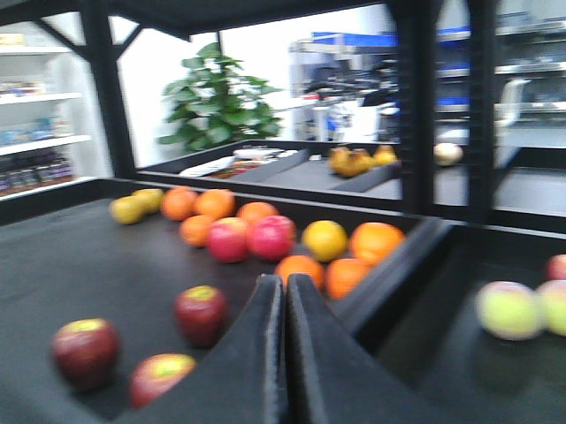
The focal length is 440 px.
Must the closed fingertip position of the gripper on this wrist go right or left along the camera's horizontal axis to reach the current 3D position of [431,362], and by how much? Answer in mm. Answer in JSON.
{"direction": "right", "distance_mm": 186}

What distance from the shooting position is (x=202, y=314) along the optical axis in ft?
1.92

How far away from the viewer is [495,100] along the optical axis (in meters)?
0.78

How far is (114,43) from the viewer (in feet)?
4.65

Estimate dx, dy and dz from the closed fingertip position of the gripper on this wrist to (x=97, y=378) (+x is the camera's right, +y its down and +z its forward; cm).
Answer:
(-22.4, 18.8, 41.2)

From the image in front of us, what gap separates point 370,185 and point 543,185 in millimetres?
474

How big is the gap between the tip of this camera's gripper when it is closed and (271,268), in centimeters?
75.4

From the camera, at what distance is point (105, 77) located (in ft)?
4.71

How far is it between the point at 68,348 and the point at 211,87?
266.2 centimetres

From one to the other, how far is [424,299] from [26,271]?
798 mm

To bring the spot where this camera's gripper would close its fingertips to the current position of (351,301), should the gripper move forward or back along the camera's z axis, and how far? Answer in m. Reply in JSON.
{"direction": "forward", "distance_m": 0.462}

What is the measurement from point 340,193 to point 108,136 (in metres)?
0.83

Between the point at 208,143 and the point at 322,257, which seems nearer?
the point at 322,257

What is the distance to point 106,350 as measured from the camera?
538mm

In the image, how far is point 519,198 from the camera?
113.1 cm

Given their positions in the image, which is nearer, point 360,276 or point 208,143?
point 360,276

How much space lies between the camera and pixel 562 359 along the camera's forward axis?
1.788ft

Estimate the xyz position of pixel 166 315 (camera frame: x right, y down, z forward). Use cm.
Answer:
(-18.8, 19.0, 70.9)

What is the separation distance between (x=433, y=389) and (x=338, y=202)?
0.63m

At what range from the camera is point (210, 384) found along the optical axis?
6.7cm

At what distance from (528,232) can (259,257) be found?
505 millimetres

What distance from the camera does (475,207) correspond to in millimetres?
841

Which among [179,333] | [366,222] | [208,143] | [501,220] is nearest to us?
[179,333]

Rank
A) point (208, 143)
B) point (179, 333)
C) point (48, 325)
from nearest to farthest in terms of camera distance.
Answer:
point (179, 333)
point (48, 325)
point (208, 143)

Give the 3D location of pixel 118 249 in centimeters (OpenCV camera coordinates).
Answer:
(-38.3, 12.0, 102.5)

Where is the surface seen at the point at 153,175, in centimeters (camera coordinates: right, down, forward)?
(-44.9, -8.1, 152.1)

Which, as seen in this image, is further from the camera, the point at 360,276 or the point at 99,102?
the point at 99,102
